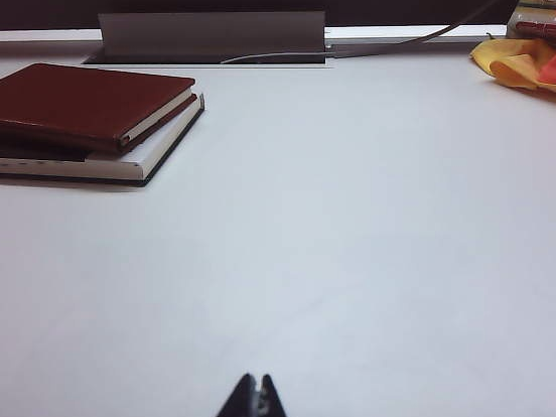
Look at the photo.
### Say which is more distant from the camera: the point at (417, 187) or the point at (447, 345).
That's the point at (417, 187).

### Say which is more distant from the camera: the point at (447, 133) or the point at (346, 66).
That's the point at (346, 66).

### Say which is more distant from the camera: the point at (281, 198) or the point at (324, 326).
That's the point at (281, 198).

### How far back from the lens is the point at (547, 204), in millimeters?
Roughly 360 millimetres from the viewpoint.

